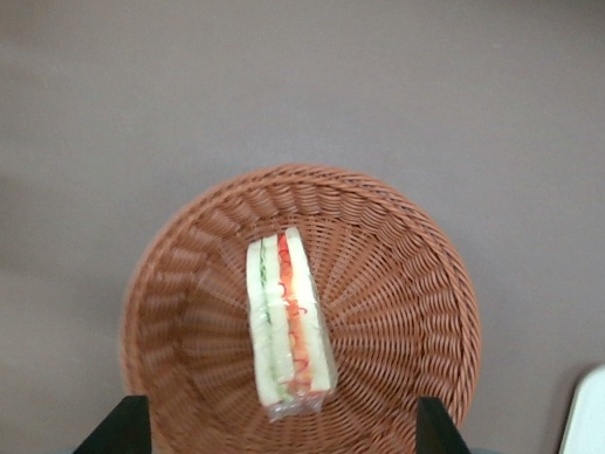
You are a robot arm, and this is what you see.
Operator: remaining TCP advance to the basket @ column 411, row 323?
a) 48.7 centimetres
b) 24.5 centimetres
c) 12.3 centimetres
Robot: b
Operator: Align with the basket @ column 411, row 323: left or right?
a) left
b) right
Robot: b
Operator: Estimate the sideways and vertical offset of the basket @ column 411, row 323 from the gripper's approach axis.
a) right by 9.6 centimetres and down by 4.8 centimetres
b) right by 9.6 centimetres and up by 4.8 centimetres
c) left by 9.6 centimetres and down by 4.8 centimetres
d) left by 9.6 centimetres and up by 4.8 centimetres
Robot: a
